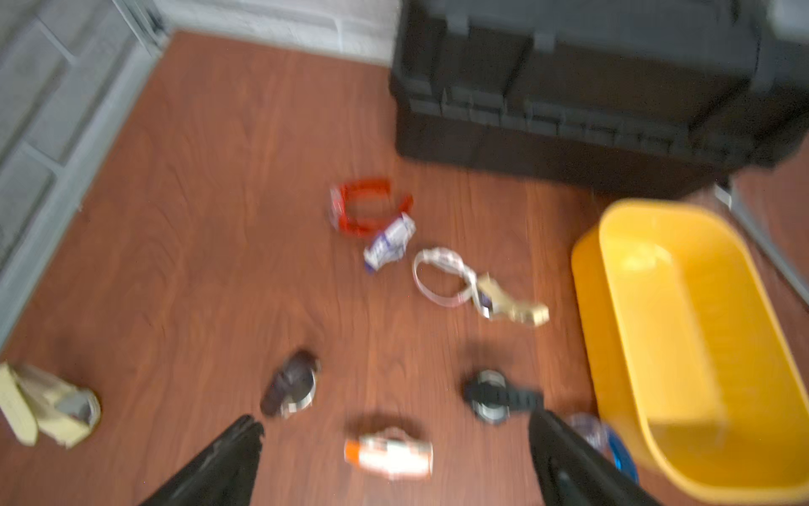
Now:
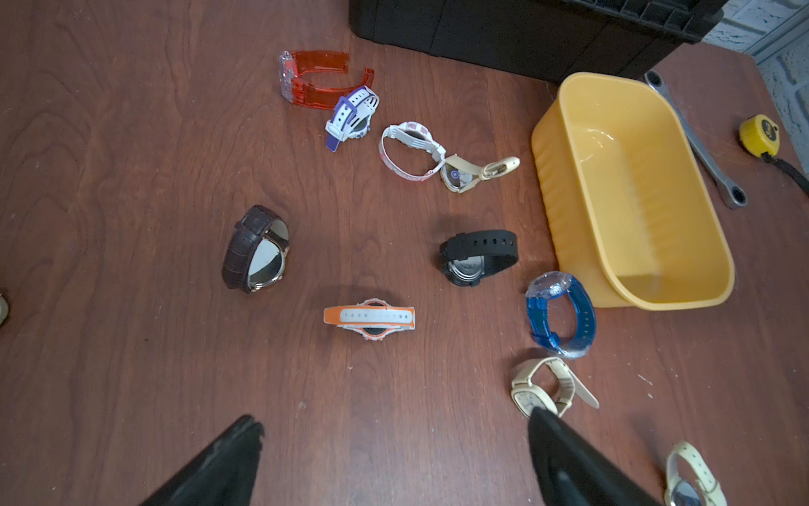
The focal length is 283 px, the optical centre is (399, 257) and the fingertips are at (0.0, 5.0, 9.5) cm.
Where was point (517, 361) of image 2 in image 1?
out of view
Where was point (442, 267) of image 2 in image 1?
[466, 401]
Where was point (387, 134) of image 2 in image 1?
[420, 259]
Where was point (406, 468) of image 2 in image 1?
out of view
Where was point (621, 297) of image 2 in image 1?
[665, 467]
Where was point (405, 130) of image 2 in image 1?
[438, 257]
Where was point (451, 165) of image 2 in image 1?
[483, 290]
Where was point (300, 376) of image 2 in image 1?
[318, 504]
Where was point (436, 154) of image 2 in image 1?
[468, 279]
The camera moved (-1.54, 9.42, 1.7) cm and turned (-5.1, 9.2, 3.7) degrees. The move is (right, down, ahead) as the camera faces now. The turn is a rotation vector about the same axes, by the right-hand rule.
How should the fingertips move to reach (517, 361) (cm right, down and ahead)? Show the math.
Same point in image 1: out of view, so can't triangulate
Depth: about 27.7 cm
Right of the camera: about 11.5 cm
Down from the camera: about 9.5 cm
Offset = (right, down, depth) - fingertips = (11.5, 9.5, 27.7) - (0.0, 5.0, 9.5) = (11.5, 4.5, 18.2) cm
Between the fingers? no
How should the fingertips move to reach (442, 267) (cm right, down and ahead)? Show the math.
Same point in image 1: (466, 401)
Lens distortion: small, but non-square pixels can throw off triangulation
Depth: about 27.5 cm
Right of the camera = (x - centre x) * depth / focal length = (442 - 399) * 27.5 / 283 = 4.2 cm
Down from the camera = (y - centre y) * depth / focal length = (267 - 257) * 27.5 / 283 = 1.0 cm
Offset = (right, down, depth) - fingertips = (4.2, 1.0, 27.5) - (0.0, 5.0, 9.5) = (4.2, -4.0, 18.0) cm
Between the fingers? no
